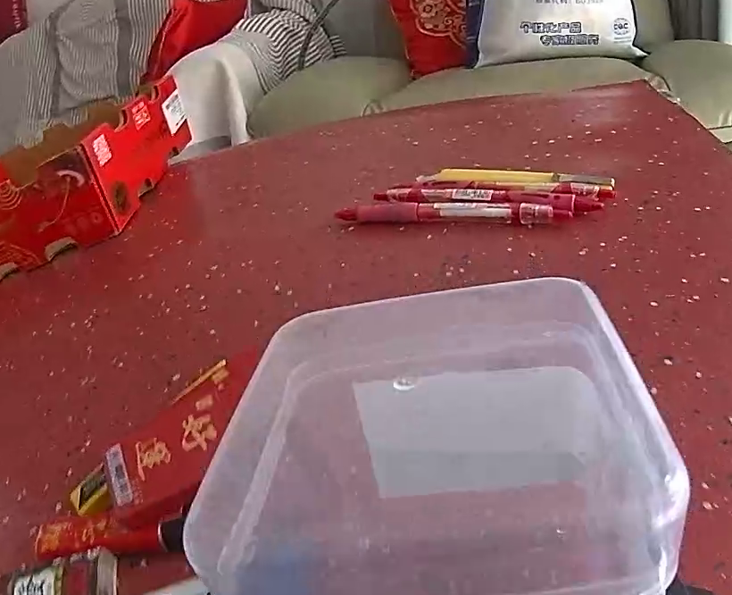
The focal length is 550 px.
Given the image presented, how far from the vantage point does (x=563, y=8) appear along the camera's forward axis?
878 mm

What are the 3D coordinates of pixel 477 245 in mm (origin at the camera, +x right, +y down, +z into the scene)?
(57, -28, 285)

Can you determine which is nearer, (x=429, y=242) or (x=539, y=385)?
(x=539, y=385)

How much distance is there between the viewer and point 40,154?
0.624 meters

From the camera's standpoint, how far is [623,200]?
0.295 meters

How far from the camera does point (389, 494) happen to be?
0.256 ft

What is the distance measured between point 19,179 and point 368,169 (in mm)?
310

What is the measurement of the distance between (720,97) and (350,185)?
0.685m

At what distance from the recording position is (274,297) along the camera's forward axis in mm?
290

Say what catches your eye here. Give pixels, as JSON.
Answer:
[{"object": "clear plastic container", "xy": [448, 497]}]

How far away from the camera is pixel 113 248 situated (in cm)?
42.7

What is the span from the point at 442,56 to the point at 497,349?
1191mm

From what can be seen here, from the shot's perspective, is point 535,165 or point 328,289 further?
point 535,165

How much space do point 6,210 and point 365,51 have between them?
137.1 cm

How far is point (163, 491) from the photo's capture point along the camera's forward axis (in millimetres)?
169

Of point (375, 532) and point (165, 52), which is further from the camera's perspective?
point (165, 52)

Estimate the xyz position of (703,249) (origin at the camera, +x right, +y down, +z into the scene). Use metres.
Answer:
(0.167, -0.030, 0.239)

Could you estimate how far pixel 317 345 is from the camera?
4.26 inches
